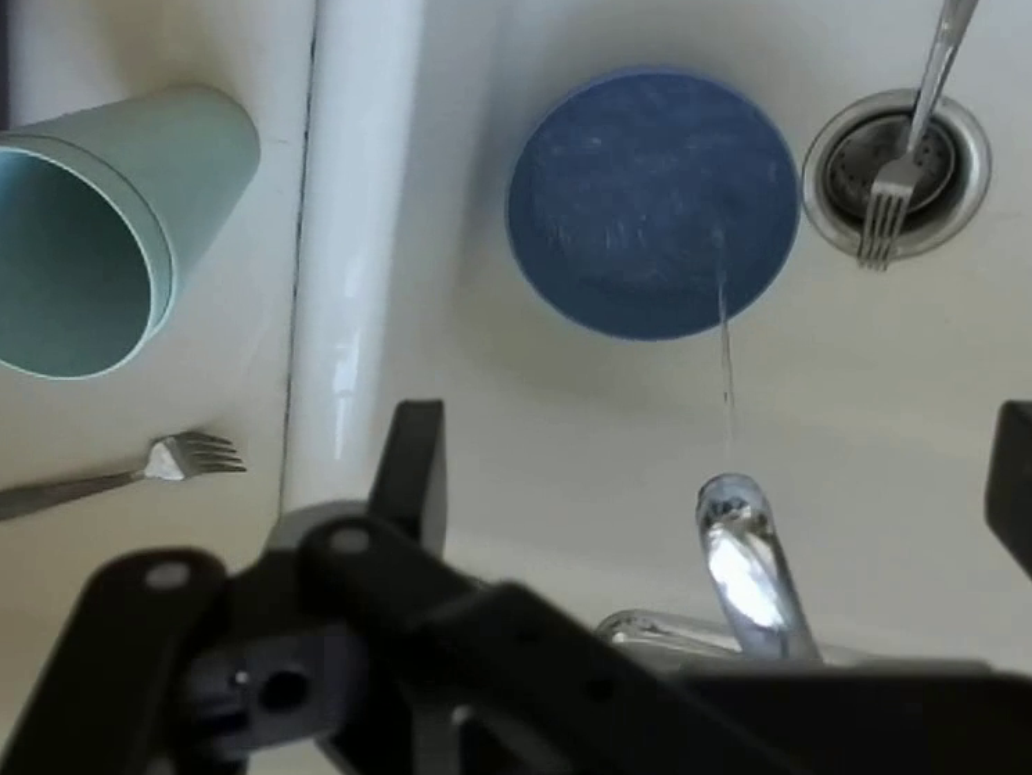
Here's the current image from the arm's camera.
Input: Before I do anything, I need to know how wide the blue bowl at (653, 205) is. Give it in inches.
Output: About 6.6 in.
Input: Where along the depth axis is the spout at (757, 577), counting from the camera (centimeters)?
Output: About 37.9 cm.
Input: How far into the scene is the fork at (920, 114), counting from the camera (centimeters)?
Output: About 61.6 cm.
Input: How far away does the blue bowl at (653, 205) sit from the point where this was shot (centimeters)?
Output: About 59.2 cm.
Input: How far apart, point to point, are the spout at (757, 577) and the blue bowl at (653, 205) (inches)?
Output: About 10.6 in.
